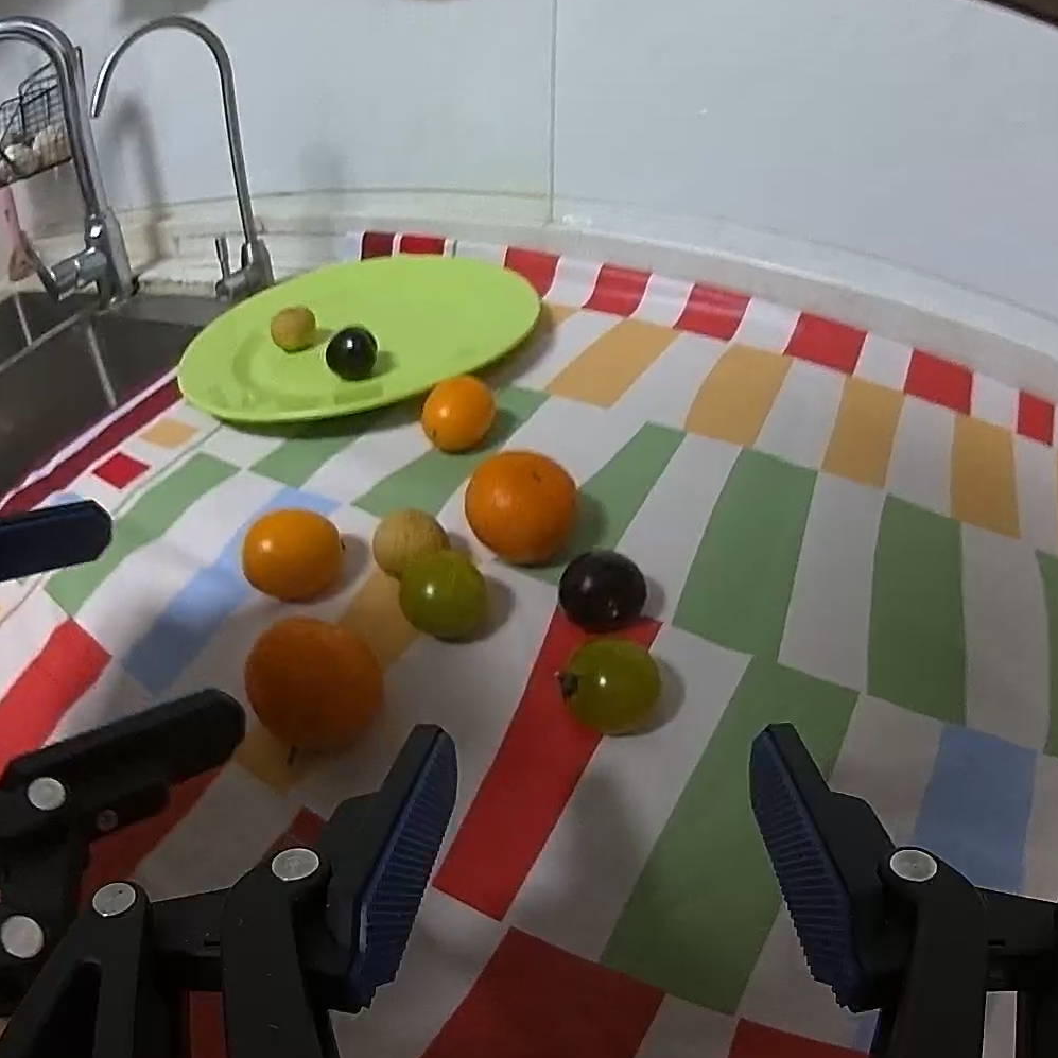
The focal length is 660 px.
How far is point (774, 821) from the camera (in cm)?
10.2
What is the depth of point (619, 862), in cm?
15.8
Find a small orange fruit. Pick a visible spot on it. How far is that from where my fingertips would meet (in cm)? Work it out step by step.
Where the fingertips would meet: pixel (609, 742), depth ≈ 12.9 cm
Small orange fruit: pixel (519, 500), depth ≈ 21.6 cm
Forward = object depth - fingertip depth = 21.6 - 12.9 = 8.7 cm
Right of the fingertips ≈ -2.9 cm
Down from the fingertips ≈ -5.7 cm
Total distance = sqrt(forward^2 + right^2 + down^2) = sqrt(8.7^2 + (-2.9)^2 + (-5.7)^2) = 10.8 cm
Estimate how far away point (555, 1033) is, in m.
0.125
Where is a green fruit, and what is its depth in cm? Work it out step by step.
Pixel: (613, 682)
Edges: (568, 663), (654, 706)
Size in pixels = sqrt((654 - 568)^2 + (706 - 663)^2) = 96 px
True size ≈ 2.7 cm
Distance from the camera = focal length * true size / size in pixels = 660 * 2.7 / 96 = 18.6 cm
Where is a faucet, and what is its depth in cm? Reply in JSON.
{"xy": [254, 275], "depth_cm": 42.1}
